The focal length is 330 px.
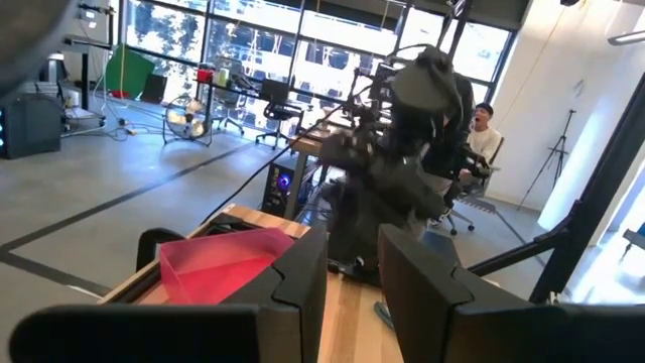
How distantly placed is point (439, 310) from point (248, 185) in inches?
136.81

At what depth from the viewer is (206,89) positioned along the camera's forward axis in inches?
179.49

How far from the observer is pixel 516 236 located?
3766 mm

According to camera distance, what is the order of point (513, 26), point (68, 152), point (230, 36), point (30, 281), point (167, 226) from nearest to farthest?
1. point (30, 281)
2. point (167, 226)
3. point (68, 152)
4. point (513, 26)
5. point (230, 36)

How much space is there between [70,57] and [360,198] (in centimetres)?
461.5

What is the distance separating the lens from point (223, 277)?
2.033 ft

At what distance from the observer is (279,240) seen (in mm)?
703

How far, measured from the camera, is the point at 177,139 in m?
4.32

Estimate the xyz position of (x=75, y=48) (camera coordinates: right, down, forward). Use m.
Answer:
(-2.684, -1.464, 3.473)

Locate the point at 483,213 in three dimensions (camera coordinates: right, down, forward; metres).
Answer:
(2.103, 0.374, 4.312)

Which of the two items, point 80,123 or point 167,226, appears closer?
point 167,226

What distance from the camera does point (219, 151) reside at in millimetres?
4306

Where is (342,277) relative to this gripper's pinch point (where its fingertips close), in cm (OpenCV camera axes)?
(2.8, 18.4, 60.5)

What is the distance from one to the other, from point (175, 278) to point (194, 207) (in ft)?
7.98

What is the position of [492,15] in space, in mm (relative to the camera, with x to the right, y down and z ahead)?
(2148, -2169, 4141)

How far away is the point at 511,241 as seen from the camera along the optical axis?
3587mm

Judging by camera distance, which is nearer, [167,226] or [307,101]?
[167,226]

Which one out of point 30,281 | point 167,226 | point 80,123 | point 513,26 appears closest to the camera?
point 30,281

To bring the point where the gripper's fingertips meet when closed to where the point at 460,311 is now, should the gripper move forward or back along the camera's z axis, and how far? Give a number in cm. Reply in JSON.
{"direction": "back", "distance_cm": 5.4}

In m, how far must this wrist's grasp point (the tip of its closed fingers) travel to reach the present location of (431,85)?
0.28

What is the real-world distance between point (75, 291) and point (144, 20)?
4313 millimetres

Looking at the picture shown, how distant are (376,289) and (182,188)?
275.2 centimetres

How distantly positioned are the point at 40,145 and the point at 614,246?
20.304ft

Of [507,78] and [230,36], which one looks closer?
[507,78]

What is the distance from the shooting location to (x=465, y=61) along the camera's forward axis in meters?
4.41

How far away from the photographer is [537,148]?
14.163 ft

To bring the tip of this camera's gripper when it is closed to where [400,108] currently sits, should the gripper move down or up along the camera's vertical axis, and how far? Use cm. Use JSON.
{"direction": "up", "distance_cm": 9.8}
